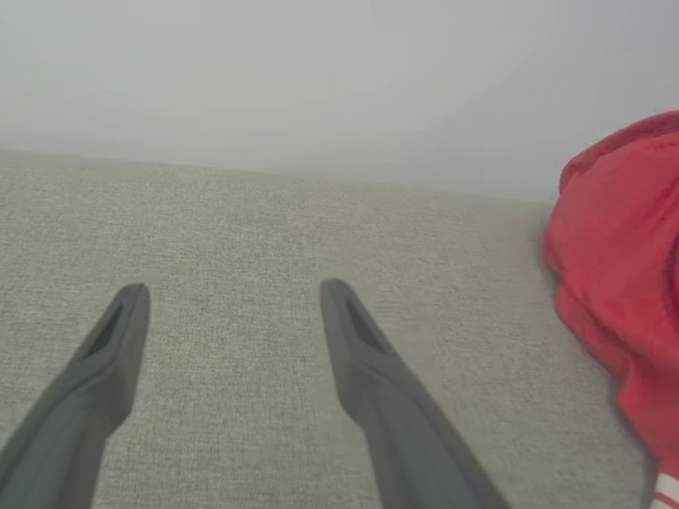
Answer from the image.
The surface at [634, 337] appears at a camera distance of 0.244 m.
The surface at [86, 452] has a depth from the camera of 0.062 m.
Taking depth into account, the surface at [490, 373] and the surface at [86, 452] are 0.211 m apart.
Relative to the camera, the surface at [388, 265] sits at a depth of 0.291 m.
Of the two, the surface at [39, 41] and the surface at [10, 339], the farther is the surface at [39, 41].
The camera is separated from the surface at [490, 373] by 0.236 m.
The image puts the surface at [120, 257] at a depth of 0.237 m.
The segment joining the surface at [634, 337] and the surface at [10, 339] has a length of 0.308 m.
